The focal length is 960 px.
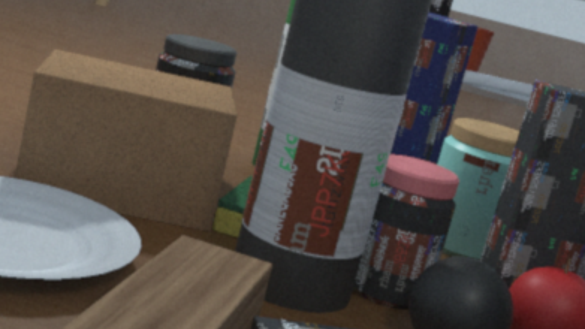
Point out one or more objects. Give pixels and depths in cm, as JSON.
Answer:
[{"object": "box", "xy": [127, 138], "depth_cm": 73.3}, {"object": "plate", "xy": [0, 226], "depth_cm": 65.3}]

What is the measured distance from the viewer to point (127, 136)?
73.3 cm

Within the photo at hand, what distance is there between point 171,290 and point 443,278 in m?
0.182

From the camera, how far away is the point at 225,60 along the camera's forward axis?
867mm

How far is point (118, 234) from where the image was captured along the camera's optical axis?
2.186 ft

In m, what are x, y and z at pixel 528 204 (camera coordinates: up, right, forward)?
(-0.028, 0.169, 0.702)

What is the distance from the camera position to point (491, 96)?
197.2 cm

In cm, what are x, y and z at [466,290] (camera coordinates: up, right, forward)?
(-7.8, 10.7, 60.7)

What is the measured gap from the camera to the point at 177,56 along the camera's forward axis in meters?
0.859

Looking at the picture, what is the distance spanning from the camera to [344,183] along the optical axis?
0.633m

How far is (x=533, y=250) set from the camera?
71.1cm

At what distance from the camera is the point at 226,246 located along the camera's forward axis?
2.429ft
